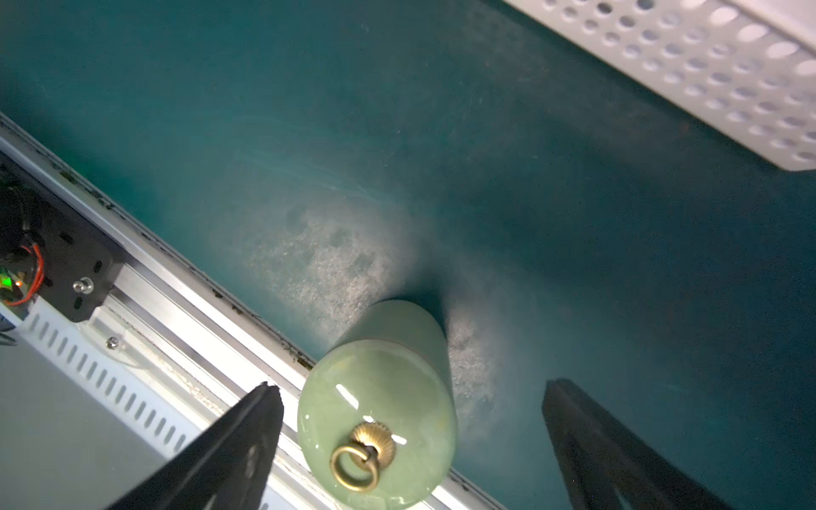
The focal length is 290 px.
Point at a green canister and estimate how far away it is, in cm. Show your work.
Location: (379, 397)
Endpoints: (299, 404), (454, 404)
Apparent size = 454 - 299 = 155 px
True size ≈ 7.5 cm
Distance = focal length · true size / apparent size = 290 · 7.5 / 155 = 14.0 cm
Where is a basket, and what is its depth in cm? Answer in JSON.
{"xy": [706, 66], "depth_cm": 16.4}
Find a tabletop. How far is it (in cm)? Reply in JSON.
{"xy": [574, 220], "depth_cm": 21.1}
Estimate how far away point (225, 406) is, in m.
0.236
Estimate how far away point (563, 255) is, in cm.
21.3
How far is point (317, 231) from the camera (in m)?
0.228
